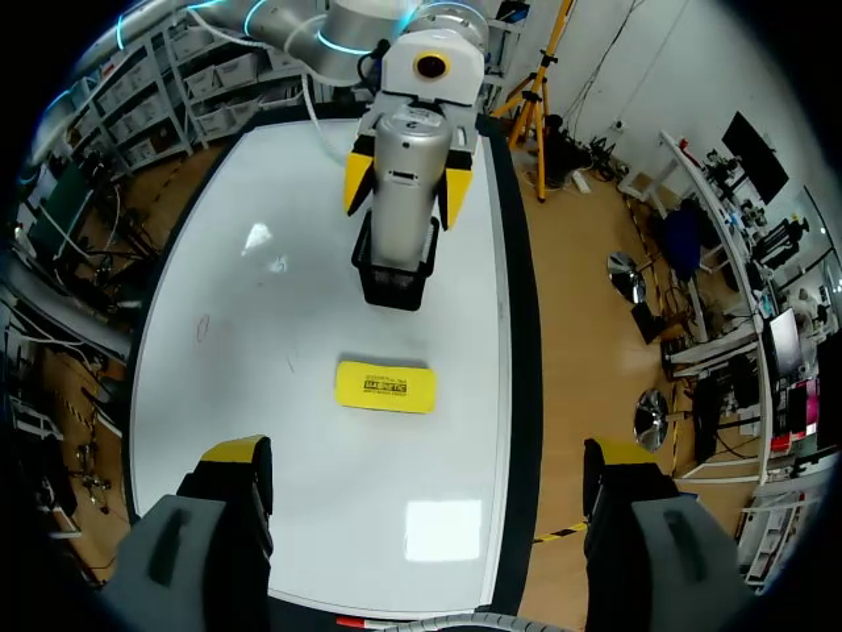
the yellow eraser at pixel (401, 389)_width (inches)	2
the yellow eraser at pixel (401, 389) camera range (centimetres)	29
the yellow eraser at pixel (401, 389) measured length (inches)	4
